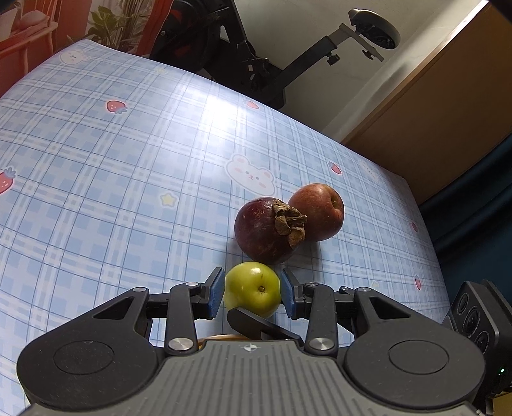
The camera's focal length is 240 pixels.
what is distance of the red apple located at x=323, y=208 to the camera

About 22.5 centimeters

